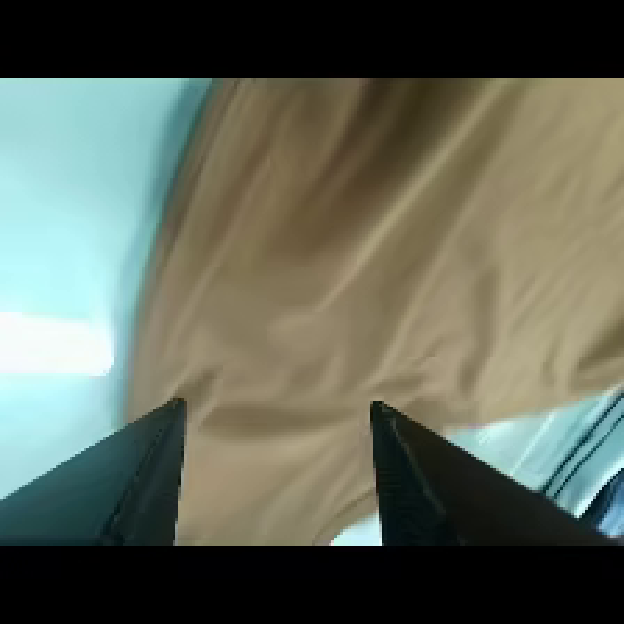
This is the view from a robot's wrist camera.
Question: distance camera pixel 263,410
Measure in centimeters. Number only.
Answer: 30.7

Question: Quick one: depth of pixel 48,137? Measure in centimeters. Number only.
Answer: 17.0

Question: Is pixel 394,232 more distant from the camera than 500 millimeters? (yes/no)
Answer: no

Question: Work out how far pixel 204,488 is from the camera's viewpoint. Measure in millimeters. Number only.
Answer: 317

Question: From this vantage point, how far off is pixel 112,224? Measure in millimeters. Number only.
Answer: 197

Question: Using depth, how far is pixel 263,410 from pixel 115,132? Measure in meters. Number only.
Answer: 0.160

